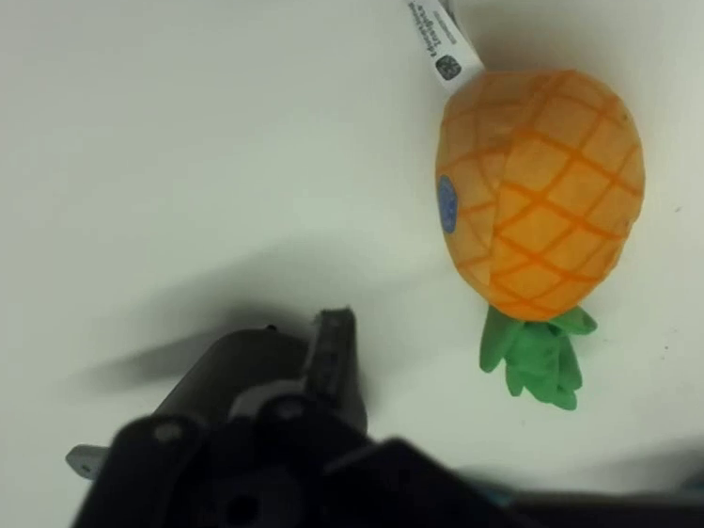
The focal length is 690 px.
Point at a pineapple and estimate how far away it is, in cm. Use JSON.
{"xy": [539, 198], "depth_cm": 23.6}
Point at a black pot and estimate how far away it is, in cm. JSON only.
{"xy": [240, 372], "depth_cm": 35.3}
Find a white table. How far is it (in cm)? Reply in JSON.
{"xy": [78, 156], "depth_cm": 38.5}
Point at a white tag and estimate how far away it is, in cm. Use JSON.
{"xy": [445, 34], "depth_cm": 26.9}
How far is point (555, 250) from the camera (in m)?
0.25
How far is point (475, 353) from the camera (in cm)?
38.2
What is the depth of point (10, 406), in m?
0.53
